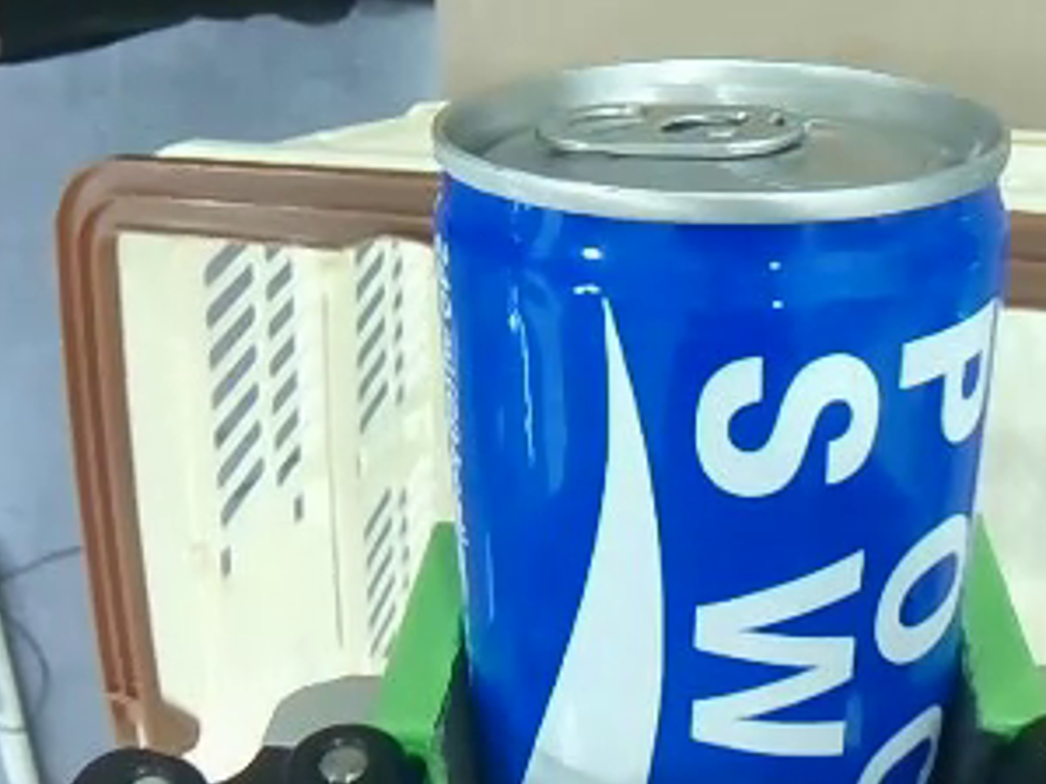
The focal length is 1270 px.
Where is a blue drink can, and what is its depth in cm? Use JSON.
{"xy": [725, 271], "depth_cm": 9.2}
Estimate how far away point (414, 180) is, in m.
0.238
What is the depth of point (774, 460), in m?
0.096
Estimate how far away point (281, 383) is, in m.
0.355
